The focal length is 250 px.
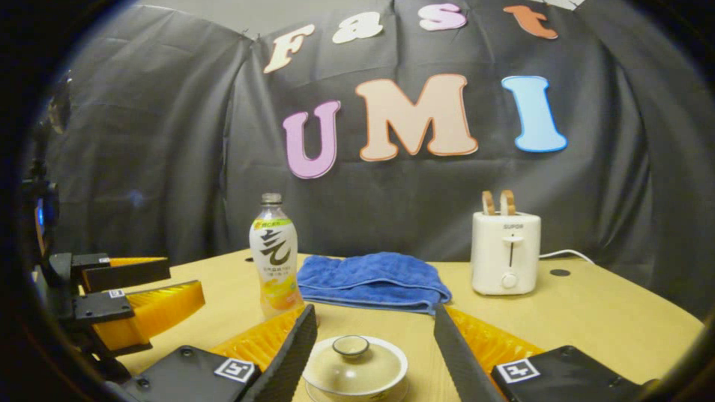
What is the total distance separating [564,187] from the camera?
0.524 m

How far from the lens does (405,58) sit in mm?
789

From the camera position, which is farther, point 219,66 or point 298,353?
point 219,66

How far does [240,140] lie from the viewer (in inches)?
44.04

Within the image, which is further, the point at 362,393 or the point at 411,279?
the point at 411,279

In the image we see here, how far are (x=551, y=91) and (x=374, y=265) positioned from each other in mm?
837

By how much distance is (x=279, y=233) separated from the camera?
30.5cm

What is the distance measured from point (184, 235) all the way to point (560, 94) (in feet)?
5.350

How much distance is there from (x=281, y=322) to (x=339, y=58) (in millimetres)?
1125

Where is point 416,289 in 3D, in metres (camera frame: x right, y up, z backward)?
(0.106, -0.187, -0.407)

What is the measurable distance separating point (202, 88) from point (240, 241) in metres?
0.970

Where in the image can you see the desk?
[607,312]

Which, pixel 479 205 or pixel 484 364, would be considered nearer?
pixel 484 364

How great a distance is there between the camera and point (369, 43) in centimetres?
83.1

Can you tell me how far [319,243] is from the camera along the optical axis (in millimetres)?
938

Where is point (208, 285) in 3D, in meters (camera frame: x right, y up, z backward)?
(-0.388, -0.234, -0.493)

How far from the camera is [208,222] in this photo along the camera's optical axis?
1035 mm

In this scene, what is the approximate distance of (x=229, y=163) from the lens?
1.153 m
